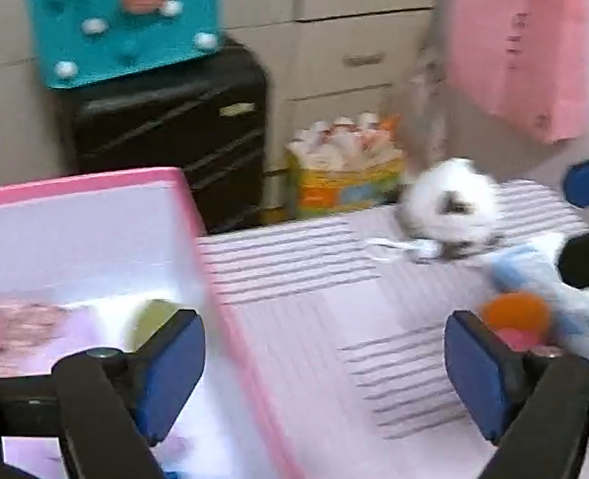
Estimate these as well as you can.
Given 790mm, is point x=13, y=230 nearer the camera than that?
yes
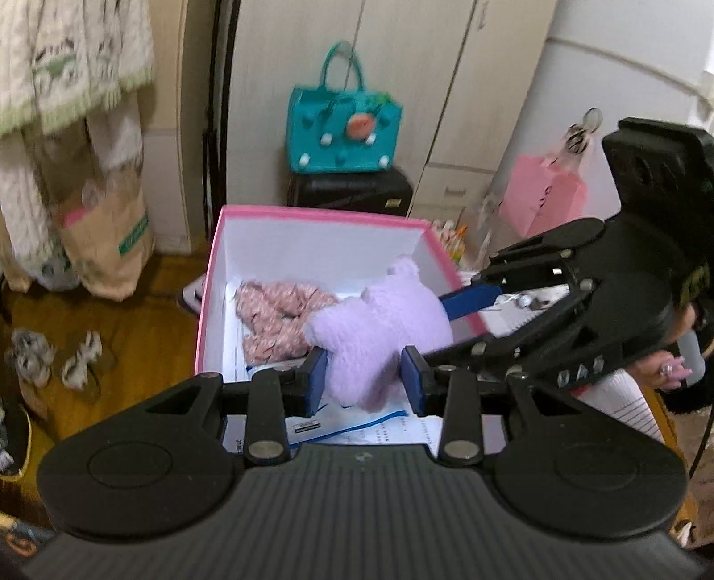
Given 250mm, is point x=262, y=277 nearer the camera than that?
no
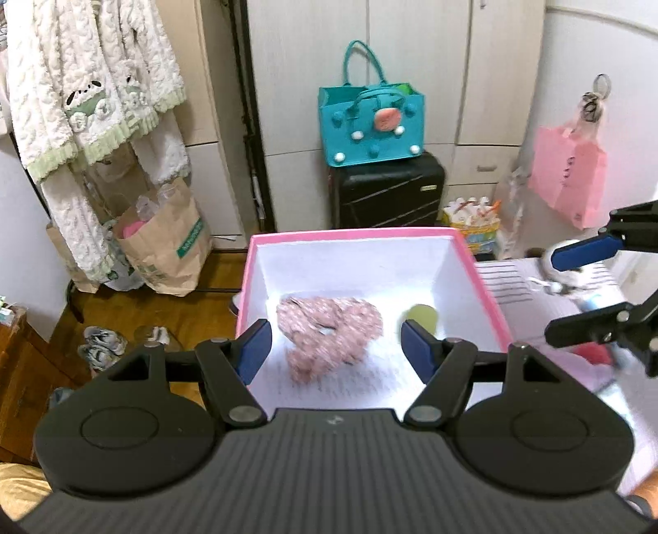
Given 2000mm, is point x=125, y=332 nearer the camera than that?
yes
